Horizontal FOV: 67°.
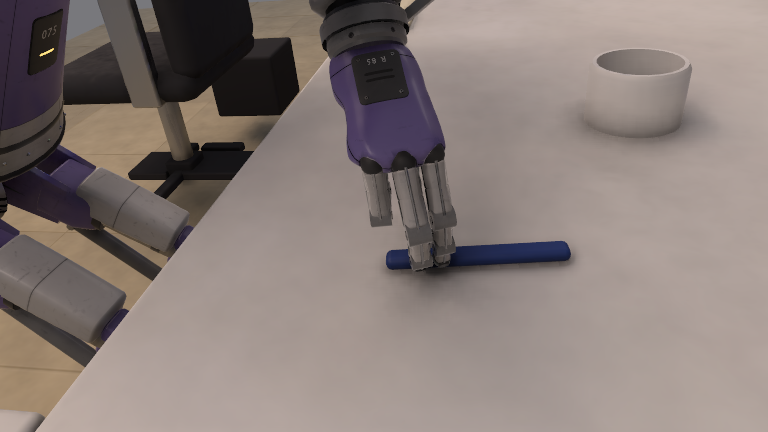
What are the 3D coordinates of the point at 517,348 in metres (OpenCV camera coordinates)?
(0.084, 0.084, 0.366)

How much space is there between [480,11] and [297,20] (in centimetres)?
353.6

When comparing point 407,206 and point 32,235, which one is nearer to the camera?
point 407,206

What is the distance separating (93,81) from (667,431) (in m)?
1.691

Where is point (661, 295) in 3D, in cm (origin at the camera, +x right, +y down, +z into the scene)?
(19.0, 5.4, 39.5)

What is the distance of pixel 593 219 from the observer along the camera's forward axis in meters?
0.479

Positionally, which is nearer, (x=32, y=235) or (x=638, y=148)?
(x=638, y=148)

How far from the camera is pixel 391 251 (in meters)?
0.449

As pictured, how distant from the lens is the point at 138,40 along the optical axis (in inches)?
58.94

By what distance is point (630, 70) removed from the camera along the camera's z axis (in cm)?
65.1

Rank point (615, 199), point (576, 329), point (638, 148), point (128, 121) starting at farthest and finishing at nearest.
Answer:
point (128, 121)
point (638, 148)
point (615, 199)
point (576, 329)

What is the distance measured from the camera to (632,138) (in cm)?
59.7

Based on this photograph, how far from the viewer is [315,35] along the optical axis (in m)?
3.943

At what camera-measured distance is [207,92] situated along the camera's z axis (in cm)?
313.1

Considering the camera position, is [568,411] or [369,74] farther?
[369,74]

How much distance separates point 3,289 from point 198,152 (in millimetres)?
1340

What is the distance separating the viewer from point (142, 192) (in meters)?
0.910

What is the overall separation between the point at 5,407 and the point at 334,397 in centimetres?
135.7

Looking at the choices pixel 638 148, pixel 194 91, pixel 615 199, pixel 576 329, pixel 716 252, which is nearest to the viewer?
pixel 576 329

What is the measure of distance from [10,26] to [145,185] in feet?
5.673

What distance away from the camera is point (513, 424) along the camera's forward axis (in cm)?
31.8

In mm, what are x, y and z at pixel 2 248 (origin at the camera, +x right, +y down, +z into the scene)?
(-478, 41, 724)

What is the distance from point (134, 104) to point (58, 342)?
96.9 centimetres
